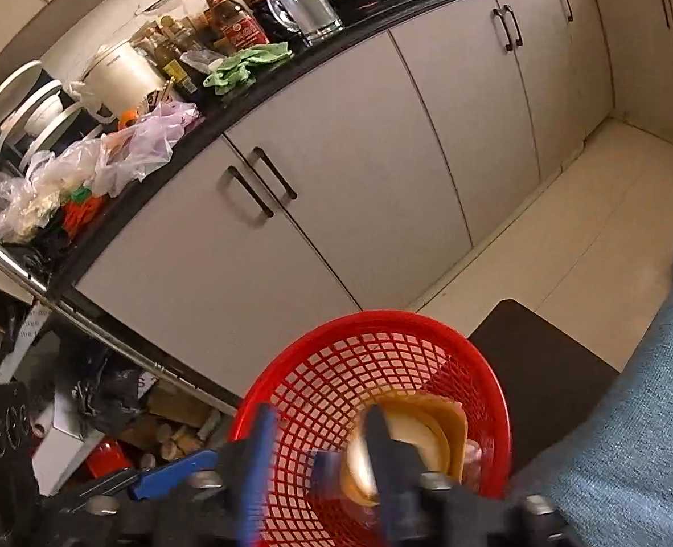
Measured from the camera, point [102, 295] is 22 in away.
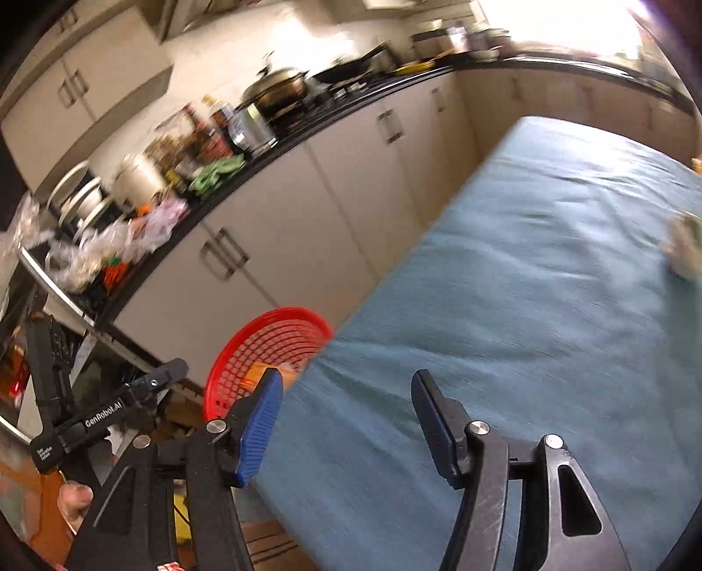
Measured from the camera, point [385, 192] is 40 in away.
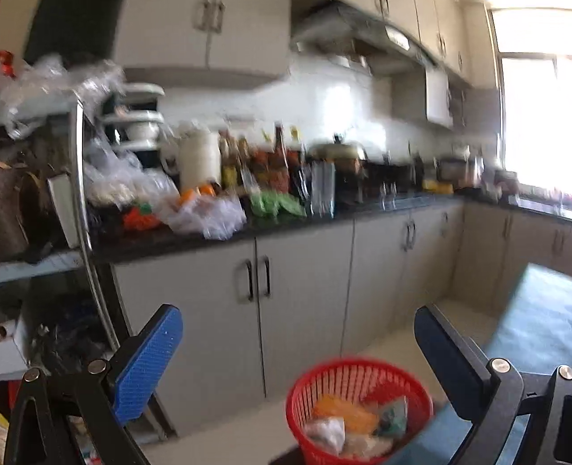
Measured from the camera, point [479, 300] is 60 in away.
